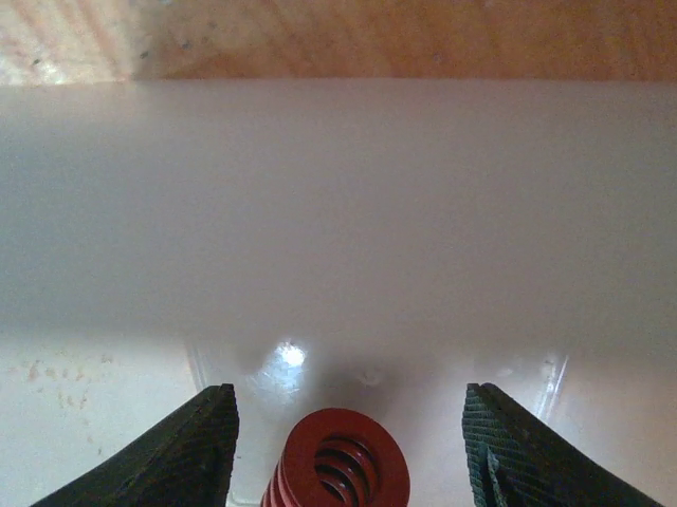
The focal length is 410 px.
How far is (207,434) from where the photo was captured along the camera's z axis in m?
0.078

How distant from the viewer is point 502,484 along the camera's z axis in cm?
7.2

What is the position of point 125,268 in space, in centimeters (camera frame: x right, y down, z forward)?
(-5.1, 0.2, 9.5)

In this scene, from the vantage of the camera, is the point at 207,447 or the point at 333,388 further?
the point at 333,388

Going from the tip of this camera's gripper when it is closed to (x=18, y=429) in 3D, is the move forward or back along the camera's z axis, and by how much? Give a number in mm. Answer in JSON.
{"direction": "forward", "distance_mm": 33}

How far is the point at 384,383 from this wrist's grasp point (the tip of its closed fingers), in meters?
0.015

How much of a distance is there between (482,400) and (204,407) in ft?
0.177

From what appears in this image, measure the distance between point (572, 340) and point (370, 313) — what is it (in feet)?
0.158

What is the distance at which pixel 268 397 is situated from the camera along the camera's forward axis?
4.44 inches

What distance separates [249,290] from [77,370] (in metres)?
0.059

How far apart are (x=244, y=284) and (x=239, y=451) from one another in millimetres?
63

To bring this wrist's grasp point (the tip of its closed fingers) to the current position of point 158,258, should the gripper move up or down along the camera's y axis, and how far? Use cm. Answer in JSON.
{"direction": "up", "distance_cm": 3.4}

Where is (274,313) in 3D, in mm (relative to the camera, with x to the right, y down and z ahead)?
(-17, 13, 98)

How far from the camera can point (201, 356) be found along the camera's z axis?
107 mm

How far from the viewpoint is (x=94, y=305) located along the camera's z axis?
10.1cm

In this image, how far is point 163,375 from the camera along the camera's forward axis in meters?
0.111

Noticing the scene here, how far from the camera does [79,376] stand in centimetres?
11.4

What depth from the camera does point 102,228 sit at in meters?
0.090

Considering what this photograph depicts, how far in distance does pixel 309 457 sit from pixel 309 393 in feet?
0.069

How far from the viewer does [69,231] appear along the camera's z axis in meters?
0.091

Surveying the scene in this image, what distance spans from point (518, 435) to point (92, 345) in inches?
4.07

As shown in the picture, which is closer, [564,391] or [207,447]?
[207,447]

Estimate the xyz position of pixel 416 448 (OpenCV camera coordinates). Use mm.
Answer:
(20, 55, 119)

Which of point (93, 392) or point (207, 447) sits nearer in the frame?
point (207, 447)

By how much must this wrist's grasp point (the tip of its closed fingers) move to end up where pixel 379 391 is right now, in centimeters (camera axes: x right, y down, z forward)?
(0.8, 0.1, 1.3)
